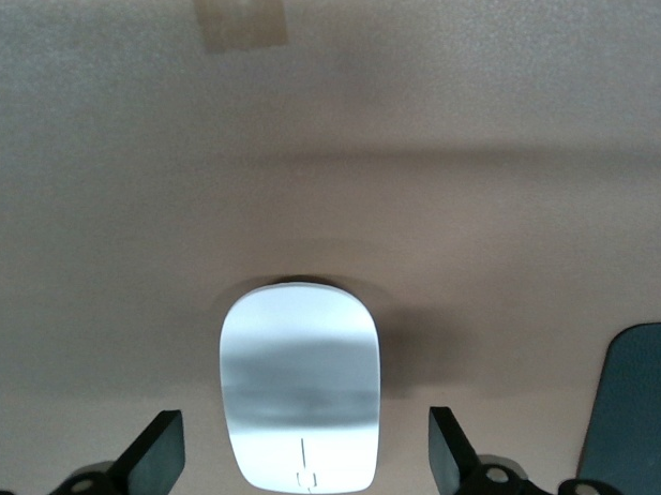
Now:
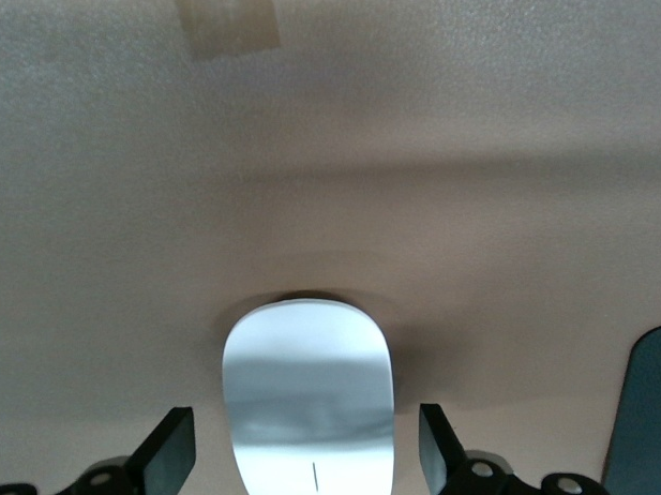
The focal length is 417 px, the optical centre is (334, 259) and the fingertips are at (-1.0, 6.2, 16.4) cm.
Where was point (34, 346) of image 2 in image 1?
[42, 317]
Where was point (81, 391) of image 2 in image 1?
[84, 363]
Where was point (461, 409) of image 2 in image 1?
[445, 397]
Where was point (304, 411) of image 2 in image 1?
[295, 392]
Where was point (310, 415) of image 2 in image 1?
[300, 395]
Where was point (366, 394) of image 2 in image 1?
[355, 377]
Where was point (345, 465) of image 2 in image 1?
[333, 443]
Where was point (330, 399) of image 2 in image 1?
[320, 380]
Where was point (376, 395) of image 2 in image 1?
[364, 378]
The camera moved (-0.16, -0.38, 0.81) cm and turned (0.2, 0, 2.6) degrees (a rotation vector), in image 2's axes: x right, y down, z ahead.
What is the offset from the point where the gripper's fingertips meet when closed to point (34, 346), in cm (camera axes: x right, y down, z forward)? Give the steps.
In image 1: (42, 317)
Lens distortion: small
Without the rotation = (42, 317) rotated by (-0.2, 0, -2.6) degrees = (45, 332)
Disparity in y = 332 - 346 = -14 px
Pixels from centre = 332 - 259 = 73 px
Depth = (focal length · move down - pixels from centre · move ahead) / disparity = (417 · (-0.38) - 73 · 0.81) / (-14) = (-158.46 - 59.13) / (-14) = -217.59 / (-14) = 15.5 cm
Right of the camera ≈ -11.3 cm
Down from the camera ≈ 3.3 cm
Offset = (right, down, depth) - fingertips = (-11.3, 3.3, 15.5) - (-1.0, 6.2, 16.4) = (-10.3, -2.9, -0.9) cm
Would the fingertips close on that exact spot? no
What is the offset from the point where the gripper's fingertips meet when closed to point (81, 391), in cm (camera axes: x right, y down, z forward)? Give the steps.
In image 1: (84, 363)
Lens distortion: small
Without the rotation = (84, 363) rotated by (-0.2, 0, -2.6) degrees = (89, 376)
Disparity in y = 376 - 391 = -15 px
Pixels from centre = 376 - 259 = 117 px
Depth = (focal length · move down - pixels from centre · move ahead) / disparity = (417 · (-0.38) - 117 · 0.81) / (-15) = (-158.46 - 94.77) / (-15) = -253.23 / (-15) = 16.9 cm
Right of the camera ≈ -10.4 cm
Down from the camera ≈ 5.4 cm
Offset = (right, down, depth) - fingertips = (-10.4, 5.4, 16.9) - (-1.0, 6.2, 16.4) = (-9.4, -0.8, 0.5) cm
Would the fingertips close on that exact spot? no
